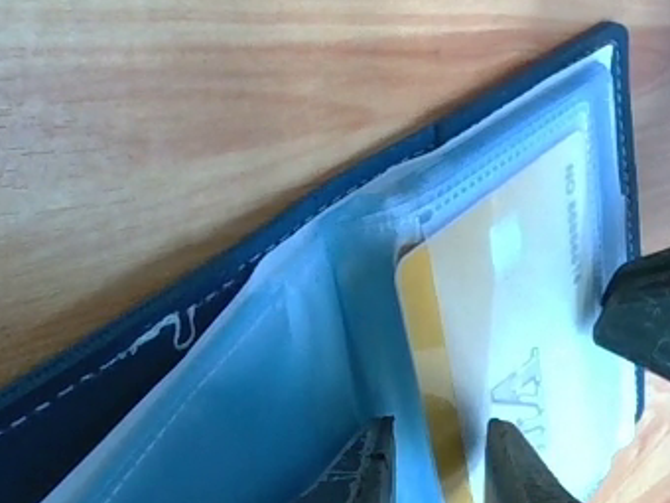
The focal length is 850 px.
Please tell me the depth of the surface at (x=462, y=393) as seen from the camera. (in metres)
0.147
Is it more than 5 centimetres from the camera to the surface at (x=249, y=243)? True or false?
True
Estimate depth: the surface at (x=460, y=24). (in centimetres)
14.2
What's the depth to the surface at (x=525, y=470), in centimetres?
11.2
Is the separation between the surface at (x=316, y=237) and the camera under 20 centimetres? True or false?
True
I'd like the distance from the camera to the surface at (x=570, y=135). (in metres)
0.157
